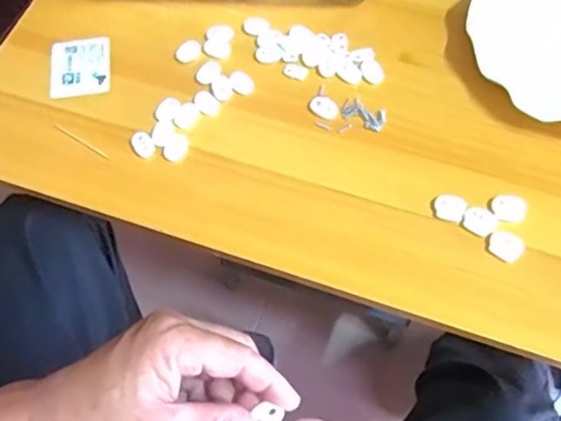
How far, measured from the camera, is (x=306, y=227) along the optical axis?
1.434ft

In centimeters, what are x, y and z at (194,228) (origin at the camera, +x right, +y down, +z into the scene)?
(-6.6, 1.4, 44.4)

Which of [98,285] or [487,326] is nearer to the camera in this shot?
[487,326]

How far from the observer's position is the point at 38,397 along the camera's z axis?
1.014 feet

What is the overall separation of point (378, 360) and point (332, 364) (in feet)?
0.225

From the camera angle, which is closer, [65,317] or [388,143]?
[388,143]

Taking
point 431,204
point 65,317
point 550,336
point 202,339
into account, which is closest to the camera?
point 202,339

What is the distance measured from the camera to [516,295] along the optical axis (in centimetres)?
40.1

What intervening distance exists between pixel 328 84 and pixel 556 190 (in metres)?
0.196

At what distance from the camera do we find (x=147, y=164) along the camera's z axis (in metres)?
0.459

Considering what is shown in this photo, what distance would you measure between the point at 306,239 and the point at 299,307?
0.487m

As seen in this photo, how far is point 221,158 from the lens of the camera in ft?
1.512

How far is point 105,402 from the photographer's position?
297 mm

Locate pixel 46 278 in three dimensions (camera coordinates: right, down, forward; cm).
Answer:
(-20.1, 5.9, 50.1)

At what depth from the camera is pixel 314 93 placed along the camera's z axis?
1.582 feet

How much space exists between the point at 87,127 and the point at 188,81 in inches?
3.59

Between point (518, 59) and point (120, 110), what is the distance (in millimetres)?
326

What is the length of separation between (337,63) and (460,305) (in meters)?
0.224

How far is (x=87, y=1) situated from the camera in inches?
20.82

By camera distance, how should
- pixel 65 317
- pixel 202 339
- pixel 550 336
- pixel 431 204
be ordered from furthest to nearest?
pixel 65 317 → pixel 431 204 → pixel 550 336 → pixel 202 339

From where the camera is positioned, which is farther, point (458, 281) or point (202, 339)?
point (458, 281)

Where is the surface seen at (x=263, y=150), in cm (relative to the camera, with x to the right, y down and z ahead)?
(-1.3, -4.8, 46.4)

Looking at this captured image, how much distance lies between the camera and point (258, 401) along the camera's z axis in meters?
0.339
